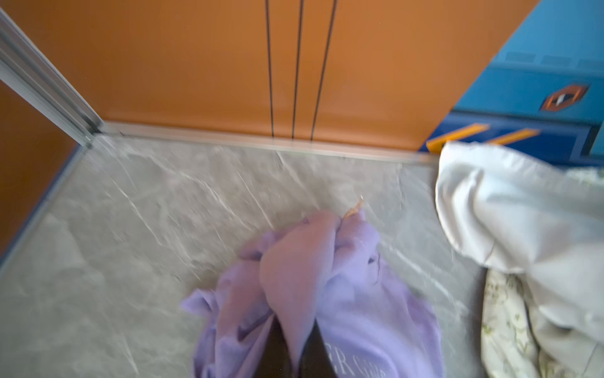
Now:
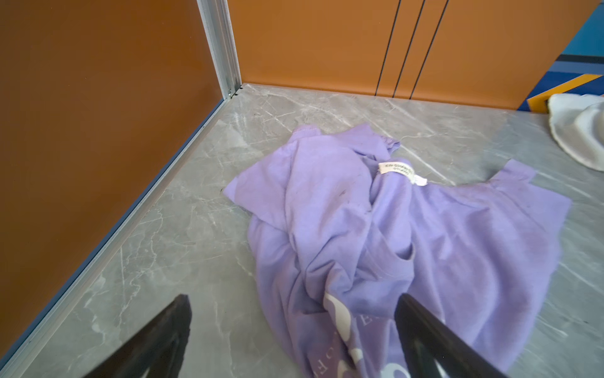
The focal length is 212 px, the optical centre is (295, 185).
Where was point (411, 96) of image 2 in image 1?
[311, 136]
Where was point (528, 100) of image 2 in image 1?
[427, 143]
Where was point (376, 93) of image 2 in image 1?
[272, 132]
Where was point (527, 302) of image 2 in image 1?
out of view
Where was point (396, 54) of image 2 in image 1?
[283, 100]
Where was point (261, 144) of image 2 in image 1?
[104, 257]
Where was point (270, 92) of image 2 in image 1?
[131, 149]
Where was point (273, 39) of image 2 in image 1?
[117, 76]
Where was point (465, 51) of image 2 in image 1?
[359, 101]
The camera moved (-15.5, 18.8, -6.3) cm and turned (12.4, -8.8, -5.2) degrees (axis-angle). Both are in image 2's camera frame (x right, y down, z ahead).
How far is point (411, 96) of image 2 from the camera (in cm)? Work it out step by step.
Same point in image 1: (311, 136)
Lens distortion: small
Without the rotation = (311, 136) rotated by (-12.4, 8.8, 5.2) degrees = (346, 185)
Disparity in y = 185 - 96 = 89 px
Pixels from centre = 185 - 185 = 0 px
Depth = (focal length * move down - pixels from centre * move ahead) / disparity = (212 * 18.8 - 0 * (-6.3)) / 89 = (3985.6 - 0) / 89 = 3985.6 / 89 = 44.8 cm
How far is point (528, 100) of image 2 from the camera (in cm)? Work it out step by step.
Same point in image 1: (427, 143)
Lens distortion: small
Without the rotation = (427, 143) rotated by (-12.4, 8.8, 5.2) degrees = (477, 202)
Disparity in y = 202 - 100 = 102 px
Pixels from centre = 202 - 185 = 17 px
Depth = (focal length * move down - pixels from centre * move ahead) / disparity = (212 * 18.8 - 17 * (-6.3)) / 102 = (3985.6 - (-107.1)) / 102 = 4092.7 / 102 = 40.1 cm
